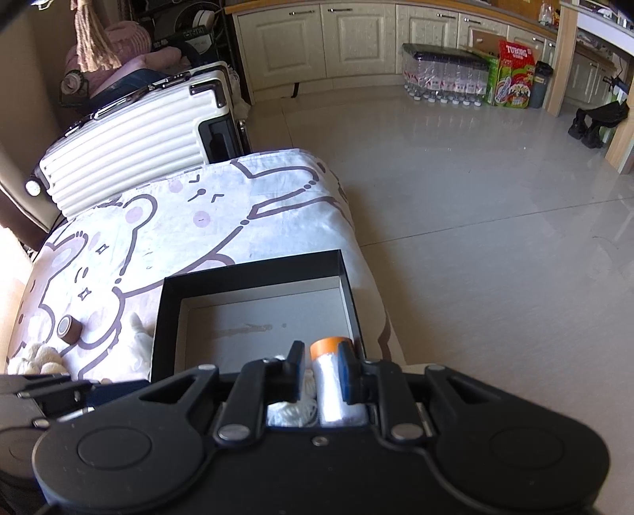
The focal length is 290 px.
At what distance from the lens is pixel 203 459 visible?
1.85 inches

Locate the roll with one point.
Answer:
(337, 380)

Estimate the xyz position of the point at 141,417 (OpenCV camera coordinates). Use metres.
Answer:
(-0.044, 0.032, 0.056)

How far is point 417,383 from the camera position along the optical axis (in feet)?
0.281

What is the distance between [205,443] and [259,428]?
0.013 meters

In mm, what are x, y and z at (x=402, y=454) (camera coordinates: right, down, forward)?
(16, 35, 52)

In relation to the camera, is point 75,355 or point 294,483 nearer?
point 294,483

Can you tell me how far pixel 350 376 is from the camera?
0.103 metres

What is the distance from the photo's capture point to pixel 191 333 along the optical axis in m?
0.331

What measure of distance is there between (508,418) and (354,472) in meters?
0.040

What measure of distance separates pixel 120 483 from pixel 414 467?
0.184 feet

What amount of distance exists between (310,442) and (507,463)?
4.2cm

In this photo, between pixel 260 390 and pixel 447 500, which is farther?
pixel 260 390

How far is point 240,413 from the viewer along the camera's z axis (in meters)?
0.065

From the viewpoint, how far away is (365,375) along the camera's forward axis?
0.323ft

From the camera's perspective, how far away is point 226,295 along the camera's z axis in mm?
356

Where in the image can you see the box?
[253,277]

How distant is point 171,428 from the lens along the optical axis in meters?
0.054

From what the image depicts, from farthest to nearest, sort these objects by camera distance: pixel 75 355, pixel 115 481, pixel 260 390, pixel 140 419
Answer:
1. pixel 75 355
2. pixel 260 390
3. pixel 140 419
4. pixel 115 481
